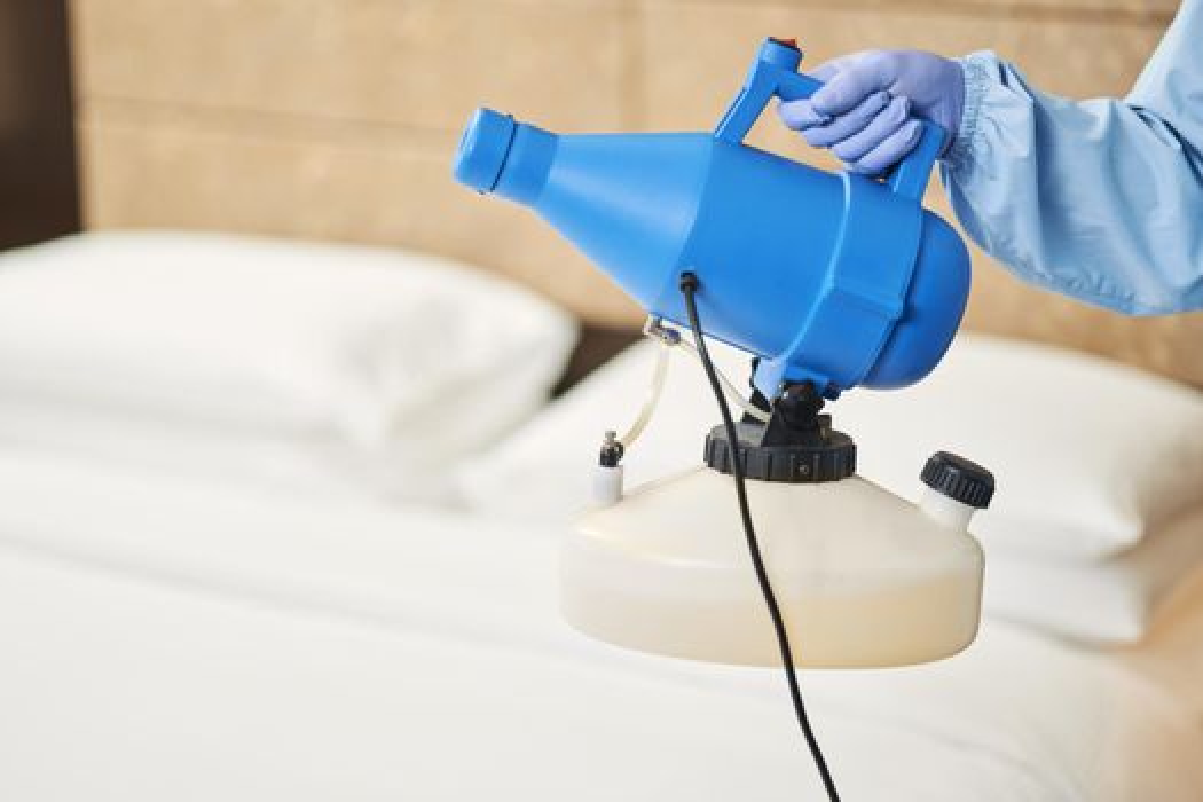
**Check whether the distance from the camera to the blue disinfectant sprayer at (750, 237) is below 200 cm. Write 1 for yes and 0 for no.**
1

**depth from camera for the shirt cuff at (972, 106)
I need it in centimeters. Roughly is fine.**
Roughly 188 cm.

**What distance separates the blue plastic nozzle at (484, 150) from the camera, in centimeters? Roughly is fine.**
The depth is 170 cm.

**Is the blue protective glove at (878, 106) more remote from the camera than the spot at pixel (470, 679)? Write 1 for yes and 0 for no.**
0

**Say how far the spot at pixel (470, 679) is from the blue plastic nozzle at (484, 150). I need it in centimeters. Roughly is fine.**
I get 73 cm.

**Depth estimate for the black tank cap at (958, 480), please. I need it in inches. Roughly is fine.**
Looks like 69 in.

